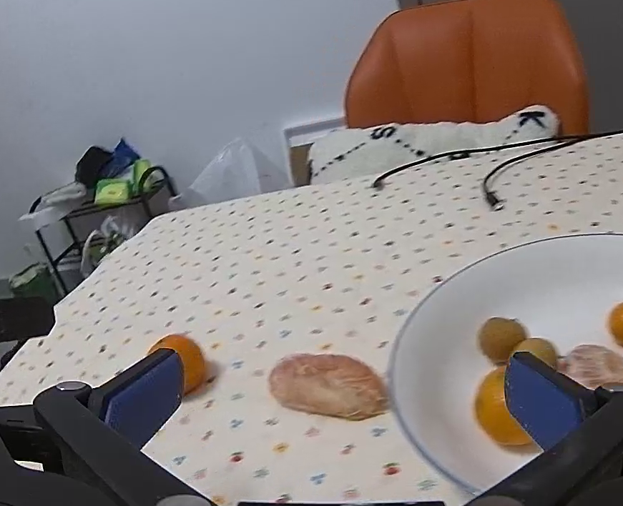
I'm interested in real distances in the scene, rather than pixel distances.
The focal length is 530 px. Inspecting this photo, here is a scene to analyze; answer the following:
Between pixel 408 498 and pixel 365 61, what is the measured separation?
0.920m

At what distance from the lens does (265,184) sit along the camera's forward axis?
1765mm

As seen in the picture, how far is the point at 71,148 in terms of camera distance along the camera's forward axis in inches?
83.75

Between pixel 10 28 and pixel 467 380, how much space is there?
2383 mm

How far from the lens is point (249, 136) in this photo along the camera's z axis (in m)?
1.942

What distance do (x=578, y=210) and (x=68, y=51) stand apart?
2090 mm

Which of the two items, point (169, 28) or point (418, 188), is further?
point (169, 28)

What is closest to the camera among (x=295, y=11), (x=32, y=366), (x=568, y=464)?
(x=568, y=464)

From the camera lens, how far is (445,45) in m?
0.946

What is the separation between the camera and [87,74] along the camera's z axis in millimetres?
1948

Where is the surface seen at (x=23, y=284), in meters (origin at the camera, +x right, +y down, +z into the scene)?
(-1.230, 0.147, 2.049)

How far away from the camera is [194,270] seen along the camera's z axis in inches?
20.41

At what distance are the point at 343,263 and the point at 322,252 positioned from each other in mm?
35

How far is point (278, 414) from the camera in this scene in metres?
0.307

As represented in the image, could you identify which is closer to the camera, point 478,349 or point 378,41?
point 478,349

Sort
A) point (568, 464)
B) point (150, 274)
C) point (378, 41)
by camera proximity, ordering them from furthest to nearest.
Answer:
point (378, 41) → point (150, 274) → point (568, 464)

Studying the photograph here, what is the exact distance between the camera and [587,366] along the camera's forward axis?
0.761ft

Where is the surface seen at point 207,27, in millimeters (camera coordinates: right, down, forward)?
(-383, -803, 1774)

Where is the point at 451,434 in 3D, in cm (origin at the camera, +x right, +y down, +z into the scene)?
(6.5, 8.6, 23.6)

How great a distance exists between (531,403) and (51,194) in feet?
7.496

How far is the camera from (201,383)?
354 mm

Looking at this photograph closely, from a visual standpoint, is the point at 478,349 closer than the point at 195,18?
Yes

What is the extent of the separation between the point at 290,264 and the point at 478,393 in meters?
0.268
